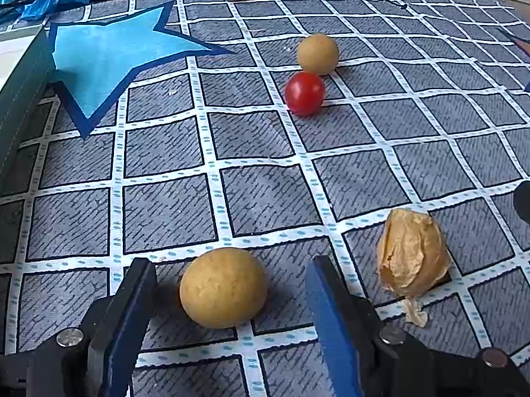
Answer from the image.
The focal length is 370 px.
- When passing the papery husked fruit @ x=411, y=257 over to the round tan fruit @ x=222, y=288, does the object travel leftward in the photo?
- Yes
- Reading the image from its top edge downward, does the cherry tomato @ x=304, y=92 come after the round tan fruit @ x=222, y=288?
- No
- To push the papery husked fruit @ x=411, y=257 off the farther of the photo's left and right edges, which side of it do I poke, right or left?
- Right
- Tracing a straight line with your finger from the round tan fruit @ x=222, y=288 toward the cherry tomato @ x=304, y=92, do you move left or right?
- Right
